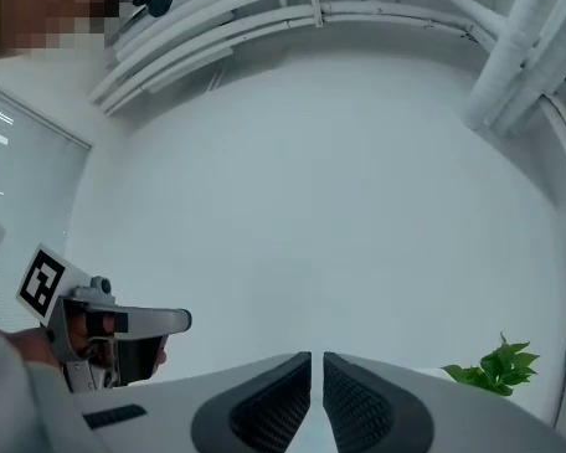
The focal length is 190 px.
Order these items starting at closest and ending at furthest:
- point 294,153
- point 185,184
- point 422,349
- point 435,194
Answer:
1. point 422,349
2. point 435,194
3. point 294,153
4. point 185,184

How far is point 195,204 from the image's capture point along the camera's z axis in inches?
38.55

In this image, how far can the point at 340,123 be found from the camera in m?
0.85

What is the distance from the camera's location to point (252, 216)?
0.84 metres

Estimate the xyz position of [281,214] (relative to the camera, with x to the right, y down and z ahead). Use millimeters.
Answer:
(-8, -52, 798)

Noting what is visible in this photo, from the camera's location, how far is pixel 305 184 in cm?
80.5

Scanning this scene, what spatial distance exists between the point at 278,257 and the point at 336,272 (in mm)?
239

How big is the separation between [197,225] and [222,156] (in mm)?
388

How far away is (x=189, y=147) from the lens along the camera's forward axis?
45.55 inches

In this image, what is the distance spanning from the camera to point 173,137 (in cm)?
127.3

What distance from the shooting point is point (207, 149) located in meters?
1.08

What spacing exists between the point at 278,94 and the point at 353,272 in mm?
1086

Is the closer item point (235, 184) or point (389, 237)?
point (389, 237)

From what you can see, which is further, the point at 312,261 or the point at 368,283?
the point at 312,261

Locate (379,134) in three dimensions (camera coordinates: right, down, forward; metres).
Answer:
(0.426, -0.443, 0.775)

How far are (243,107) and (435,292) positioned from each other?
4.554ft

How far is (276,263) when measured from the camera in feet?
2.43

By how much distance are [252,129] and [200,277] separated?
808 millimetres

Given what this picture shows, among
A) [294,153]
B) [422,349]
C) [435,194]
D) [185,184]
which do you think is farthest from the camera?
[185,184]

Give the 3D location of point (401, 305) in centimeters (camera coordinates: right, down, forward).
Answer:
(42.1, 27.6, 54.2)

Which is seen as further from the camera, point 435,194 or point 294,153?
point 294,153

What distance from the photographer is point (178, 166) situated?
1.13m

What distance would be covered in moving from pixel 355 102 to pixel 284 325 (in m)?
1.12
